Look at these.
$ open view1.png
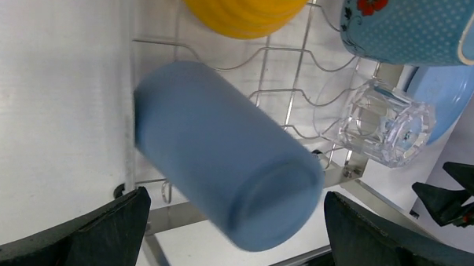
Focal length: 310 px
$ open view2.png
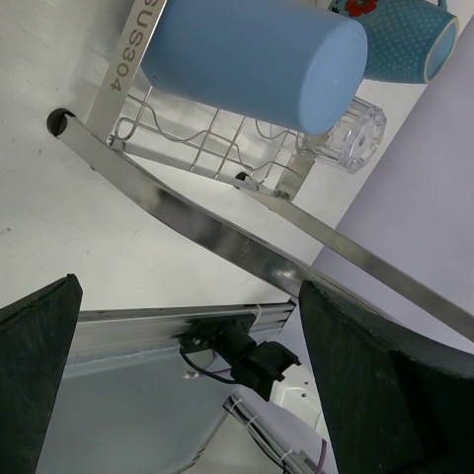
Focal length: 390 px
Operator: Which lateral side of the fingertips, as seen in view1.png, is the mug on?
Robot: right
